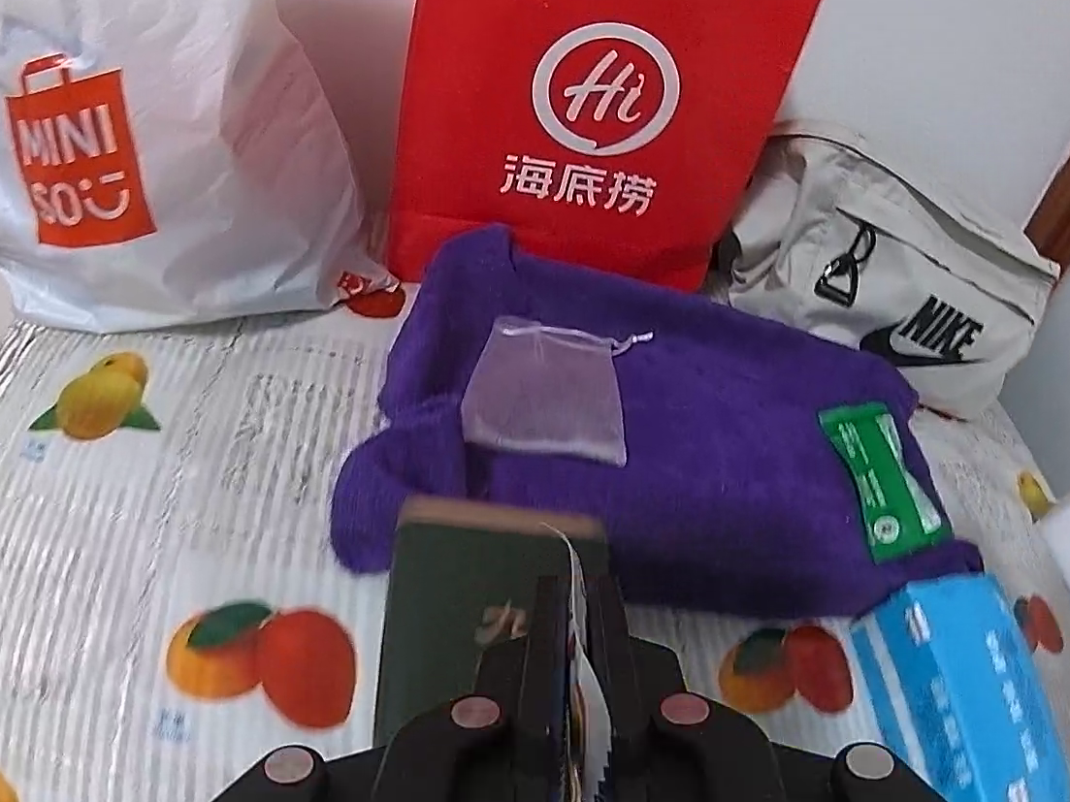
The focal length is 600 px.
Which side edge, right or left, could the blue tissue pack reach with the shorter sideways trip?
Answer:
Right
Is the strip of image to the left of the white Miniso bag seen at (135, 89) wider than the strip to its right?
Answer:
No
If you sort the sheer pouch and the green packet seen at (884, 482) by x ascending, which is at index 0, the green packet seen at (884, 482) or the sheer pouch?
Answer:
The sheer pouch
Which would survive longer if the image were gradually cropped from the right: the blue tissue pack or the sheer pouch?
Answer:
The sheer pouch
